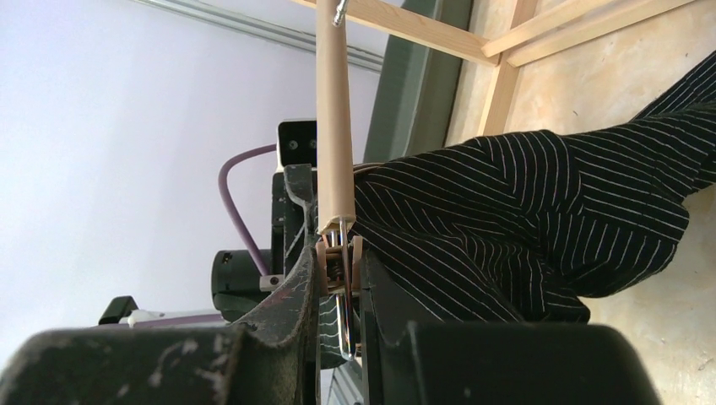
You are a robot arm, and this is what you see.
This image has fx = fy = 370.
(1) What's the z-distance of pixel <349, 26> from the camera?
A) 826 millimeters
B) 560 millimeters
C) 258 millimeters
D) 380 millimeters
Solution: A
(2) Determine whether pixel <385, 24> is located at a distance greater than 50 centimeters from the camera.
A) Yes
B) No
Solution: B
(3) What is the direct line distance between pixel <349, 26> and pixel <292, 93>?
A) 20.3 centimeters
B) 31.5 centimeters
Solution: A
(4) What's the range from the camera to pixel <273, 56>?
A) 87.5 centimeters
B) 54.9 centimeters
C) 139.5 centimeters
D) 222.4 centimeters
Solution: A
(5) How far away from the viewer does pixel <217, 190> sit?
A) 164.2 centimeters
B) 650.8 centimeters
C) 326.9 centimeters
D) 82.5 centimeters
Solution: D
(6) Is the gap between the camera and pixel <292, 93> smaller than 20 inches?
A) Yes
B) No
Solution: B
